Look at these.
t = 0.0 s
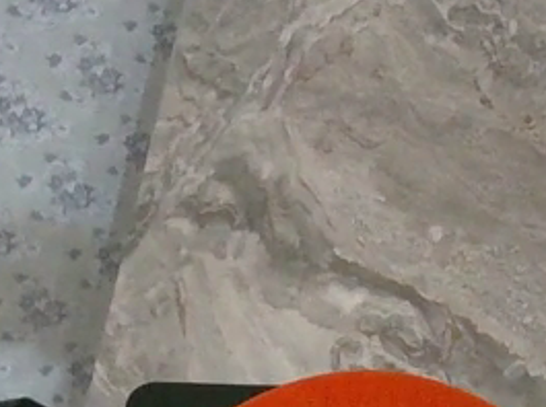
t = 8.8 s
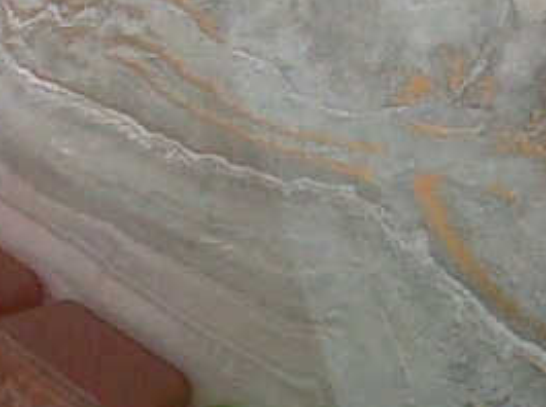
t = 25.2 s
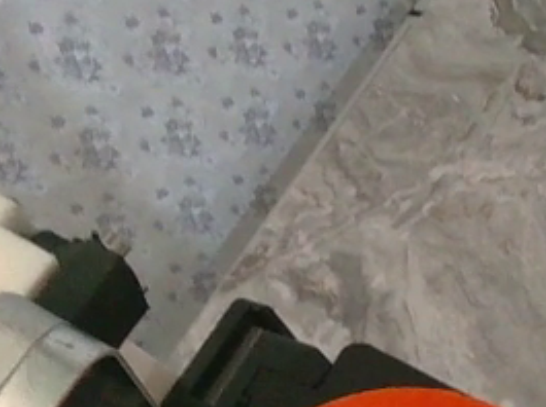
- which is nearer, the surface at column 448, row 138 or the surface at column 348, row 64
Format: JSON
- {"estimate": "surface at column 448, row 138"}
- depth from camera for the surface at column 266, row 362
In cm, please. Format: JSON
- {"estimate_cm": 18.3}
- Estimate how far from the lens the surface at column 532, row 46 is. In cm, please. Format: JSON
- {"estimate_cm": 68.6}
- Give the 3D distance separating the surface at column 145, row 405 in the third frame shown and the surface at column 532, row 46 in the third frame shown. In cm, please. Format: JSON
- {"estimate_cm": 61.7}
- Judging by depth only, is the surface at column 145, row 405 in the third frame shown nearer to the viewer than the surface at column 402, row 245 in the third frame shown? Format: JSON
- {"estimate": true}
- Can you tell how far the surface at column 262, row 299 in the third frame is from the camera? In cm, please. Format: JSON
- {"estimate_cm": 76.2}
